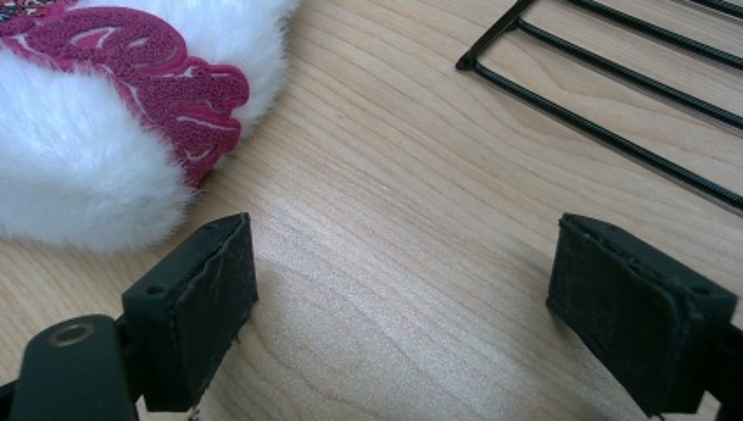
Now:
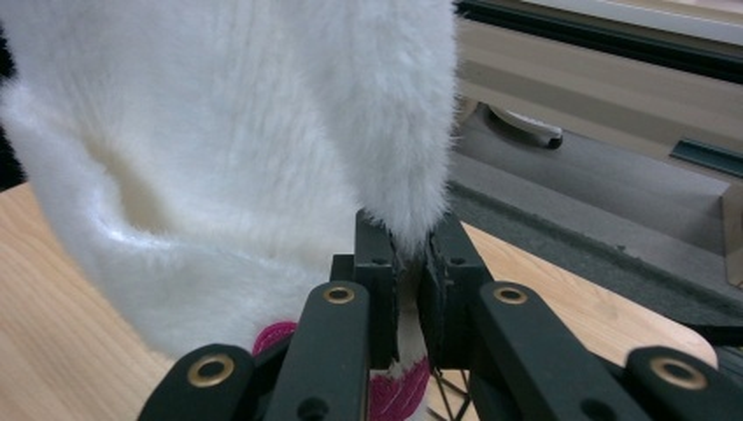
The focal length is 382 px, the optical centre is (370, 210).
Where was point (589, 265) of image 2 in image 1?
out of view
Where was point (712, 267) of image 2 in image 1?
out of view
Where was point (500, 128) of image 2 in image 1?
out of view
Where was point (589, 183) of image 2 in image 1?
out of view
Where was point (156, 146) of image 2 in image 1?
out of view
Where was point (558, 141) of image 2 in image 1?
out of view
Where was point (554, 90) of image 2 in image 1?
out of view
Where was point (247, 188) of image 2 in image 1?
out of view
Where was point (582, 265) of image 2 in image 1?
out of view
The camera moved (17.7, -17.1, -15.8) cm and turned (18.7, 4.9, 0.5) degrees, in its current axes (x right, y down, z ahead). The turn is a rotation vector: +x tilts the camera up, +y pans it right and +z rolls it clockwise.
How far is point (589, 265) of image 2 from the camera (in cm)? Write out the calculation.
In image 1: out of view, so can't triangulate
Depth by eye: about 124.1 cm
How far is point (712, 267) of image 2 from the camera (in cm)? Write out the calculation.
In image 1: out of view, so can't triangulate
Depth by eye: about 125.8 cm
